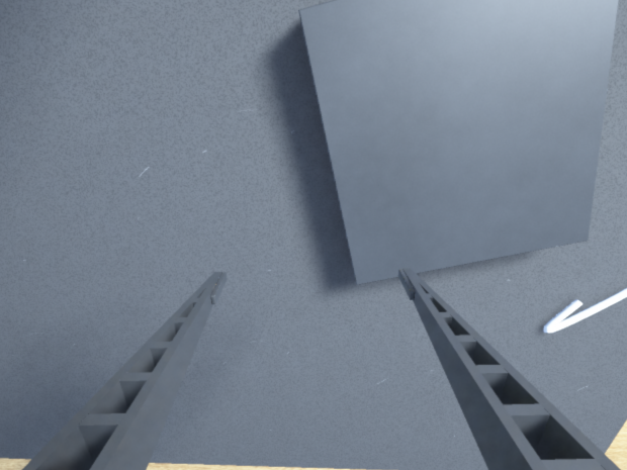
The camera sees the box at (x=460, y=120) at a depth of 0.233 m.
From the look of it, the point at (x=259, y=402) is 0.400 m from the camera.
Weighing the point at (x=310, y=178) against the point at (x=614, y=357) for camera distance, the nearer is the point at (x=310, y=178).
The scene depth at the point at (x=21, y=162) is 0.278 m.
The point at (x=608, y=396) is at a depth of 0.391 m.
In camera coordinates, the point at (x=37, y=226) has a depth of 0.303 m.
